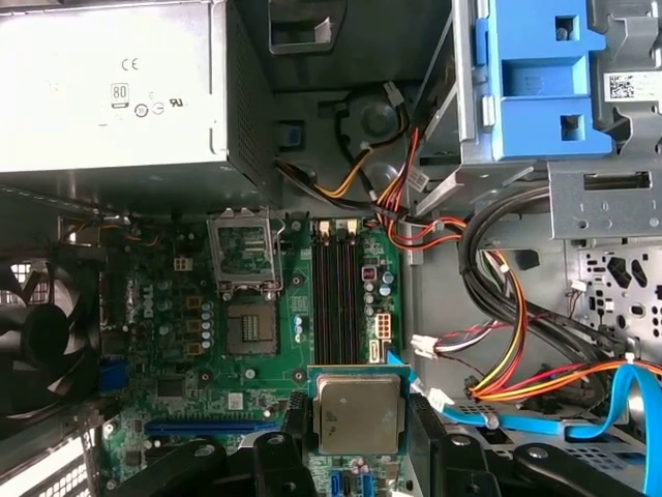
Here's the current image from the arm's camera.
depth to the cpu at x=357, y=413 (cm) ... 15
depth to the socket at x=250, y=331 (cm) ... 33
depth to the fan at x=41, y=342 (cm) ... 23
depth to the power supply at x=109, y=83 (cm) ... 19
